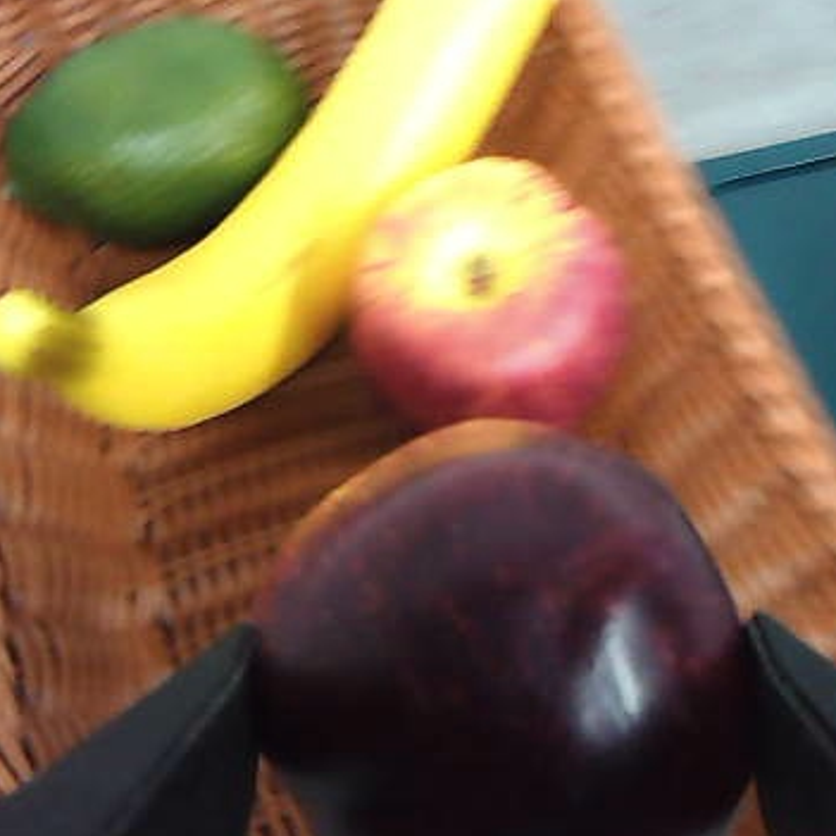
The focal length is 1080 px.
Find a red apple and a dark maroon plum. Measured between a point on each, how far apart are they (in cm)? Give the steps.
Red apple: at (494, 282), depth ≈ 25.2 cm
Dark maroon plum: at (503, 687), depth ≈ 9.8 cm
Offset across the image ≈ 5.3 cm
Depth offset = 25.2 − 9.8 = 15.4 cm
Distance = √(offset across the image² + depth offset²) = √(5.3² + 15.4²) = 16.3 cm
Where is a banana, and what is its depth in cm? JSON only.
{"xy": [201, 332], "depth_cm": 25.8}
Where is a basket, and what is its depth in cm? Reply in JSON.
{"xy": [96, 551], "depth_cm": 26.2}
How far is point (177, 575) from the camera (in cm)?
28.1
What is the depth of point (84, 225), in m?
0.301
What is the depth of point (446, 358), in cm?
24.7
